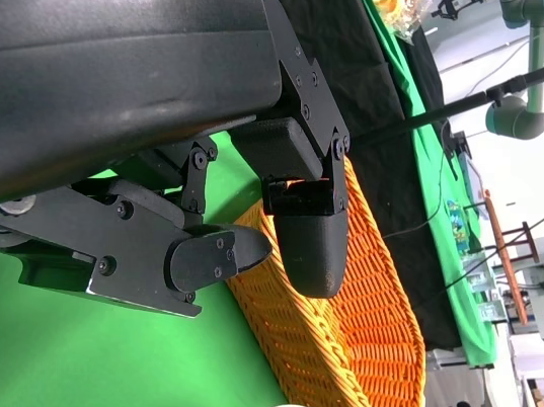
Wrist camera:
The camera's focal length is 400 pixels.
> How far away from the viewer does the surface at x=323, y=242 sit? Roughly is fine.
14cm
> how far the surface at x=415, y=311 from the surface at x=499, y=264
Roughly is fine.
34cm
> Going by depth from the camera, is the surface at x=419, y=386 the nearer one relative to the surface at x=415, y=311? (Y/N)
Y
> Distance of the surface at x=499, y=264 from camera < 70cm? (Y/N)
N
> Say the depth of the surface at x=130, y=231. Roughly is fine.
9cm
> If I'm looking through this camera, how far away is the surface at x=404, y=91? Roughly is fine.
83cm
